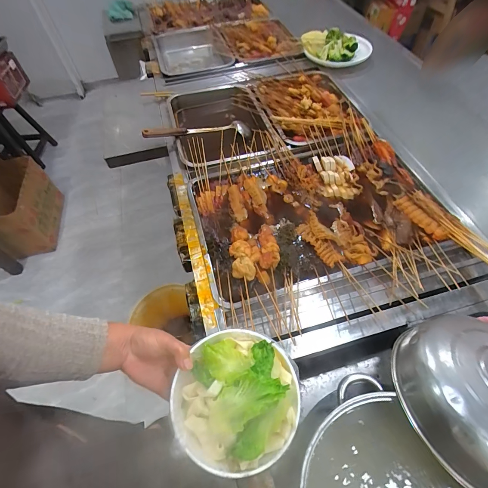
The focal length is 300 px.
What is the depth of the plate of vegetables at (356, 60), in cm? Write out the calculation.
Edge pixels: (313, 62), (370, 42)
Real size ≈ 22.7 cm
Apparent size = √((370 − 313)² + (62 − 42)²) = 60 px
Depth = focal length × real size ÷ apparent size = 300 × 22.7 ÷ 60 = 113.5 cm
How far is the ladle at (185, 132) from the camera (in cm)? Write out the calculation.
Edge pixels: (142, 130), (249, 128)
Real size ≈ 32.9 cm
Apparent size = √((249 − 142)² + (130 − 128)²) = 107 px
Depth = focal length × real size ÷ apparent size = 300 × 32.9 ÷ 107 = 92.2 cm
